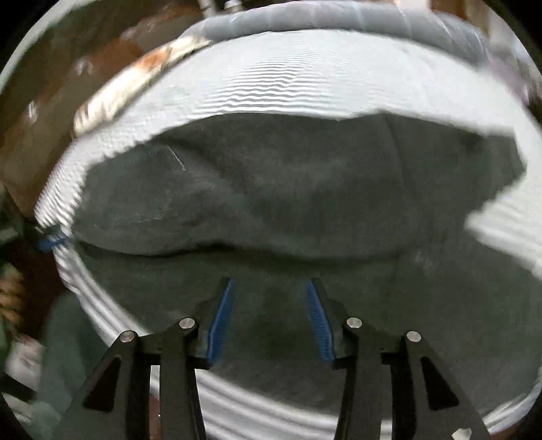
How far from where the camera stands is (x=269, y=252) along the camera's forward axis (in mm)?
173

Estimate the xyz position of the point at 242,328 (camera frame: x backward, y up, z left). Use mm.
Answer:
(-154, -79, 22)

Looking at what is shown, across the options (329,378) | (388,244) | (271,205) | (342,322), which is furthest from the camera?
(271,205)

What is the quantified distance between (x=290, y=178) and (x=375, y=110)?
0.560 ft

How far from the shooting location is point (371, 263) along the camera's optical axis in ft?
0.493

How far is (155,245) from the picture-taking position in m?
0.201

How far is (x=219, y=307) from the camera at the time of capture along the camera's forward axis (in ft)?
0.283

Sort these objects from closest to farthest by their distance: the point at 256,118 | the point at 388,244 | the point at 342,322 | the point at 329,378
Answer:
the point at 342,322 → the point at 329,378 → the point at 388,244 → the point at 256,118

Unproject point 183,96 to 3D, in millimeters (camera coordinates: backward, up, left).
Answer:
(-365, 294, 190)

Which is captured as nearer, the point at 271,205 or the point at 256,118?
the point at 271,205

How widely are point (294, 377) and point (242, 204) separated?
0.160m

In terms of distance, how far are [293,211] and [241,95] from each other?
24.8 centimetres

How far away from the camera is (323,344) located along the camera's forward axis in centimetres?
7.7

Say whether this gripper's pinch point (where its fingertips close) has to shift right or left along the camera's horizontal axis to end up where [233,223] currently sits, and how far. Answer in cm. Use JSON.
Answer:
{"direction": "left", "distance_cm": 3.4}

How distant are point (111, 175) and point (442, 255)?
0.466m

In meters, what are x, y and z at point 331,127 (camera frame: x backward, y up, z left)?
(-0.219, 0.121, -0.074)

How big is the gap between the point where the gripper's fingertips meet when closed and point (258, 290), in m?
0.037

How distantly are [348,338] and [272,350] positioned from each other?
0.092m

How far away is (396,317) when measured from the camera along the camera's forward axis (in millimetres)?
128

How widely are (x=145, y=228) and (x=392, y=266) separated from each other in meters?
0.253

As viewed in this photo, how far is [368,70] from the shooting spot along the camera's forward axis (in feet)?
0.939

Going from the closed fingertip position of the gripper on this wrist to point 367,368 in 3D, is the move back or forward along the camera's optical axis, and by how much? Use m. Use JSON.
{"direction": "back", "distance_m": 0.076}

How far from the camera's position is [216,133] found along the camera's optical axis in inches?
8.73

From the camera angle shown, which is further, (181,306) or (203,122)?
(203,122)

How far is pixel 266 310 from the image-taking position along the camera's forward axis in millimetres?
155

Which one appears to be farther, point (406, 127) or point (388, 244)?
point (406, 127)

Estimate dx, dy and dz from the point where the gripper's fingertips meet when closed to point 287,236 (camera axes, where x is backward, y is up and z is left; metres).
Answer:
(-0.046, 0.030, -0.014)
